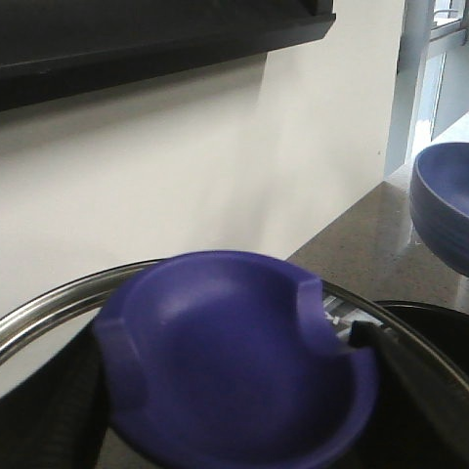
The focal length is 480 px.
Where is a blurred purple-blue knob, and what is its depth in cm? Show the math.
Pixel: (235, 357)
Edge pixels: (103, 360), (374, 360)
Span in the image = 374 - 103 = 271 px
Real span ~ 5.2 cm
Distance from the camera = focal length * real span / span in the image = 480 * 5.2 / 271 = 9.2 cm
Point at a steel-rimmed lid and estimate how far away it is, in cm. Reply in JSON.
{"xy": [11, 327], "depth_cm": 16.5}
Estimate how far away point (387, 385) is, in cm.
10.1
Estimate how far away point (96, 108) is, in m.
0.35
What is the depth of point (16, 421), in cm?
7.6
